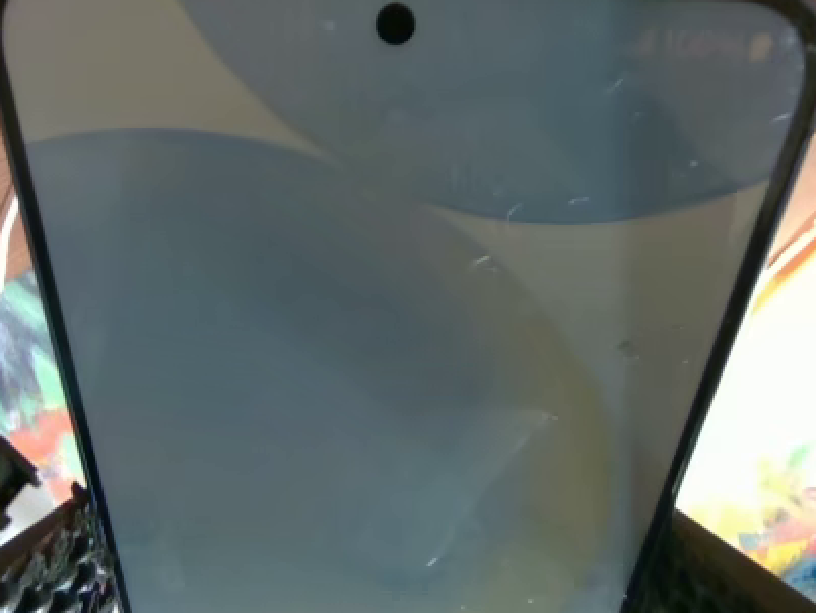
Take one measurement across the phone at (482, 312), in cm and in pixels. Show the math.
True size ≈ 8.0 cm
Edges: (44, 298), (740, 321)
Size in the image = sqrt((740 - 44)^2 + (321 - 298)^2) = 696 px
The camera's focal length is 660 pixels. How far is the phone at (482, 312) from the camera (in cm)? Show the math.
Depth = focal length * true size / size in the image = 660 * 8.0 / 696 = 7.6 cm
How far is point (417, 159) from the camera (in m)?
0.068
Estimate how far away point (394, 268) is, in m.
0.074
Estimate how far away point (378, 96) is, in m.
0.066
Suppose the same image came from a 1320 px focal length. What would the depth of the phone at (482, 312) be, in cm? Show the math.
Depth = focal length * true size / size in the image = 1320 * 8.0 / 696 = 15.2 cm
